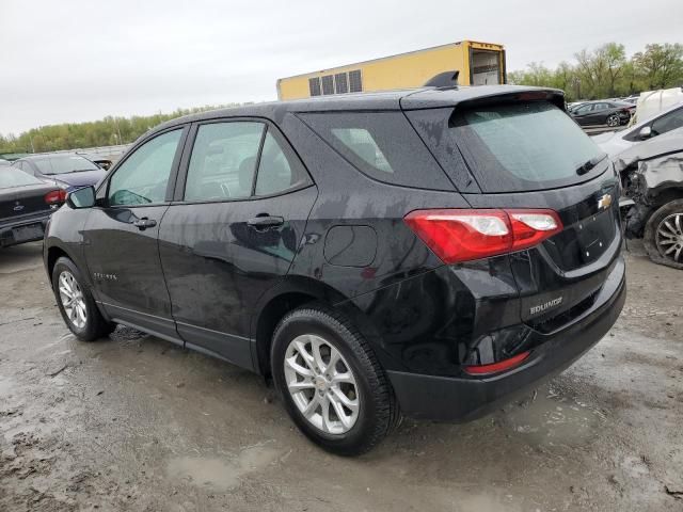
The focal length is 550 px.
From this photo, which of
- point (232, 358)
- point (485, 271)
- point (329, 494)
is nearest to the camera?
point (485, 271)

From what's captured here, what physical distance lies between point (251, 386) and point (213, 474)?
0.93m

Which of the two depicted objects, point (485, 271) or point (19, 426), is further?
point (19, 426)

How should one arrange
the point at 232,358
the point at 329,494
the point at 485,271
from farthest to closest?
the point at 232,358, the point at 329,494, the point at 485,271

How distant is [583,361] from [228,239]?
2405 mm

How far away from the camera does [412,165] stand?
2297 mm

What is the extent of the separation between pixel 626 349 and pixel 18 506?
3667mm

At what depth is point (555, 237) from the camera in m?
2.26

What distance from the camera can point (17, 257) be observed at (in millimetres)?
8758

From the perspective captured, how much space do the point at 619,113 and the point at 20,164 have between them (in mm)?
24037

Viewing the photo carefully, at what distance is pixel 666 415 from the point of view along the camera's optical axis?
290cm

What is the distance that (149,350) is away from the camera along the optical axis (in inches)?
173

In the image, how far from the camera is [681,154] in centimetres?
525

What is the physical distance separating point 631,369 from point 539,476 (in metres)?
1.35

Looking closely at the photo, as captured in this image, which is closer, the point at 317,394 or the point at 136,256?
the point at 317,394

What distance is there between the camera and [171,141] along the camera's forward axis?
11.6 feet

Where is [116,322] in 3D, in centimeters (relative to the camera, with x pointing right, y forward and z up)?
(-171, 423, -51)

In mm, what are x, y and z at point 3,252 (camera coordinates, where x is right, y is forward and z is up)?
(-5682, 9320, 63)

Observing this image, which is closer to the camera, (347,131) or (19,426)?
(347,131)

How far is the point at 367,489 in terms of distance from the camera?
2.54 metres

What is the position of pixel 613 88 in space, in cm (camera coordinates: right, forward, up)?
(2957, 6031, 1830)

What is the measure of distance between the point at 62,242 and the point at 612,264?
12.9 feet

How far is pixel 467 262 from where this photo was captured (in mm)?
2123
